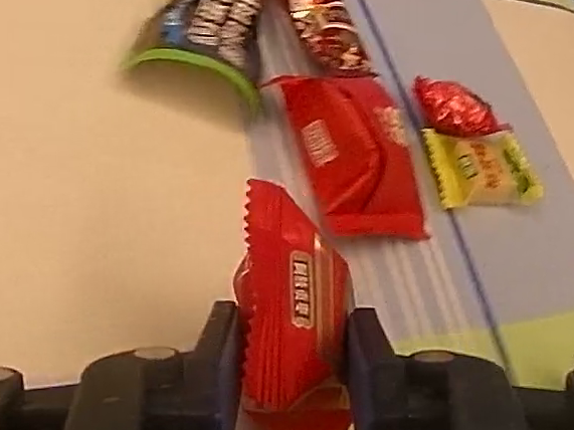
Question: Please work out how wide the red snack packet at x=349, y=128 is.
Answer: Approx. 1.4 in.

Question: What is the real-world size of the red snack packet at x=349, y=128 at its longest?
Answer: Approx. 2.1 in.

